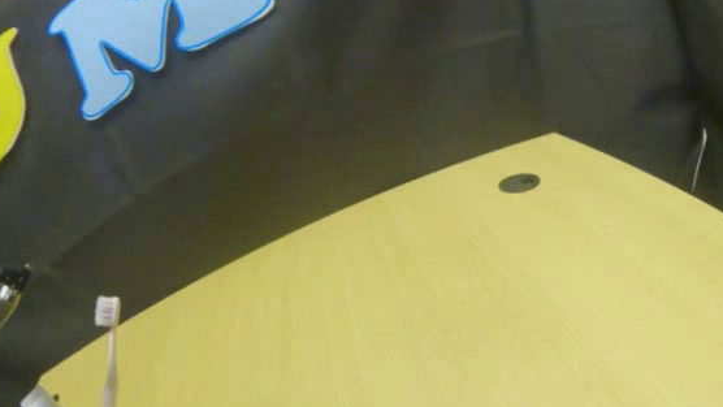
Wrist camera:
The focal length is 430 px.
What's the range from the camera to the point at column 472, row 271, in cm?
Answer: 38.5 cm
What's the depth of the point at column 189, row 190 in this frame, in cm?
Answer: 63.0 cm
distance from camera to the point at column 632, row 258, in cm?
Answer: 31.2 cm
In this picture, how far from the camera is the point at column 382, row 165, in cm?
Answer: 65.6 cm
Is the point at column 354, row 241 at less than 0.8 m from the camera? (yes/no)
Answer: yes
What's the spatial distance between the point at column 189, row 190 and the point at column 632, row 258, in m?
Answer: 0.589 m
